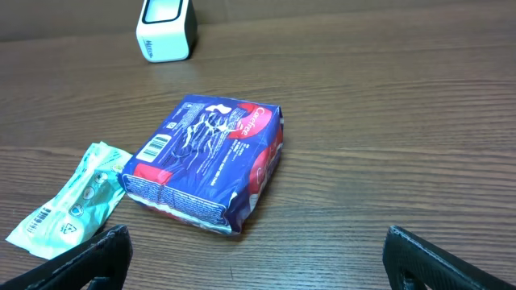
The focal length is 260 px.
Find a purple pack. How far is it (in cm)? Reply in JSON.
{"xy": [196, 174], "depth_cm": 21.6}
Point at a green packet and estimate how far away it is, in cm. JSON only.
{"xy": [65, 221], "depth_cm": 23.5}
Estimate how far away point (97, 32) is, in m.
0.648
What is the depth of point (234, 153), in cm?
22.6
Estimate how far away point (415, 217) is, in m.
0.224
